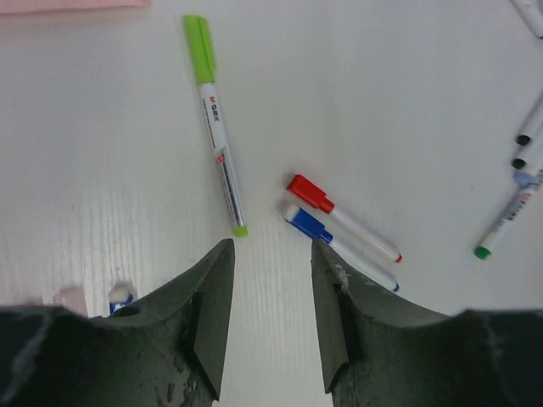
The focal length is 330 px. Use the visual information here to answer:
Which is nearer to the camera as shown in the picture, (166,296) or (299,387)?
(166,296)

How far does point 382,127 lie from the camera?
0.246 m

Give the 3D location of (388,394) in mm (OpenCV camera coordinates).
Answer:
(19, 33, 56)

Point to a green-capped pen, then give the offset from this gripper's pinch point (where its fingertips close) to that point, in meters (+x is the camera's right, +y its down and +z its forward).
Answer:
(217, 128), offset (-0.035, -0.066, 0.058)

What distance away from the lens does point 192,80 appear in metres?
0.208

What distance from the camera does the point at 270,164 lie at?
0.226m

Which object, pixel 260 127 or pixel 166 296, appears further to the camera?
pixel 260 127

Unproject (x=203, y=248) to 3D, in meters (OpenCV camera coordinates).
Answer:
(-0.049, 0.030, 0.219)

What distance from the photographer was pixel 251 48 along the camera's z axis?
21.6 centimetres

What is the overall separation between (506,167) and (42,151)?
0.343m

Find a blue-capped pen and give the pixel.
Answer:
[336, 247]

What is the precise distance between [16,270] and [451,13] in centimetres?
34.8

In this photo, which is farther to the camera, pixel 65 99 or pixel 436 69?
pixel 436 69

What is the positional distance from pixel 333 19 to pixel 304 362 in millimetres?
248

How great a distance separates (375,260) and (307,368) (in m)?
0.096

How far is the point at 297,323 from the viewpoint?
242mm

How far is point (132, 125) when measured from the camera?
0.662 ft

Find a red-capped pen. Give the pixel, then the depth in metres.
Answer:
[339, 217], 0.236 metres

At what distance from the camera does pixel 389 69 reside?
0.798 feet

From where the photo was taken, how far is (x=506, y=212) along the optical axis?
0.278 m
